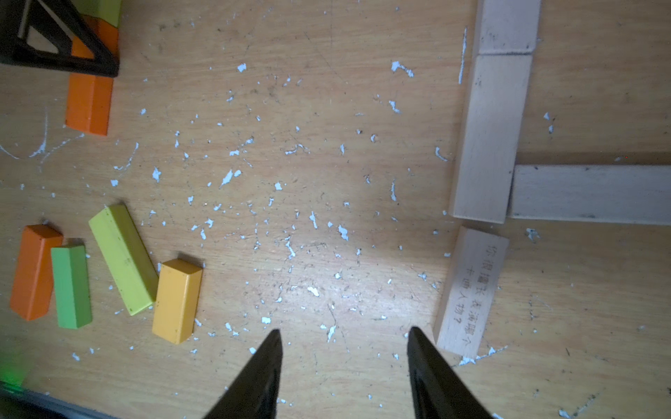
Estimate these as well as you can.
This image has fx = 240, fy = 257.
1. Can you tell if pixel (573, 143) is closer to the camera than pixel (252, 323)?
yes
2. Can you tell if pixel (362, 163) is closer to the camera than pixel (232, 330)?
yes
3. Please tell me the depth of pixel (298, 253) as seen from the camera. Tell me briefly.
Roughly 0.183 m.
